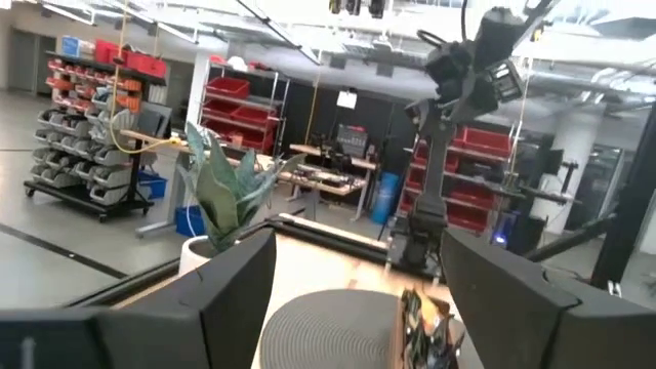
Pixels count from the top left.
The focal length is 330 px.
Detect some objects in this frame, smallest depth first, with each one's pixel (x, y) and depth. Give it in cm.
- potted green plant: [229, 197]; 40.5 cm
- gray round placemat: [328, 329]; 46.4 cm
- wooden workbench: [301, 268]; 65.3 cm
- red plastic bin: [103, 48]; 251.9 cm
- red plastic bin: [151, 66]; 262.8 cm
- metal shelving rack: [105, 198]; 265.0 cm
- blue plastic crate: [195, 216]; 270.1 cm
- black rolling cart: [83, 160]; 272.4 cm
- blue plastic crate: [157, 185]; 327.7 cm
- red plastic bin: [498, 145]; 403.7 cm
- red plastic bin: [470, 193]; 430.6 cm
- blue barrel: [384, 200]; 444.2 cm
- metal shelving rack: [270, 105]; 478.4 cm
- red plastic bin: [251, 138]; 479.3 cm
- red plastic bin: [256, 117]; 479.5 cm
- red plastic bin: [237, 88]; 486.0 cm
- red plastic bin: [222, 109]; 487.4 cm

